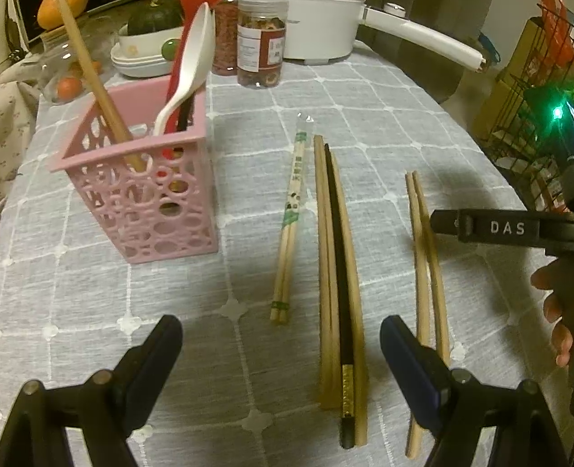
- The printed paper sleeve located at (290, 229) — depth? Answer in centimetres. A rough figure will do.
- Roughly 20 centimeters
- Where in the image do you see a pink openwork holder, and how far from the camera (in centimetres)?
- (148, 202), 13 centimeters
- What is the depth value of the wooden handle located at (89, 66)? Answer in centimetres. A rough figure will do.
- Roughly 11 centimeters
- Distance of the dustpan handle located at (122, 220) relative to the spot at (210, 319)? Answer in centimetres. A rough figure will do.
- Not found
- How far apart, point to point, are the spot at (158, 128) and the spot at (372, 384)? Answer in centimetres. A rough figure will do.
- Roughly 19 centimeters
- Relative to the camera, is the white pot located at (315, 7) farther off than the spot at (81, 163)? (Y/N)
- Y
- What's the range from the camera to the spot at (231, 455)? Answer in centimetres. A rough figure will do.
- Roughly 11 centimeters
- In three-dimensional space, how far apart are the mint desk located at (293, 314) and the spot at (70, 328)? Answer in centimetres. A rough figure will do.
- No mint desk visible
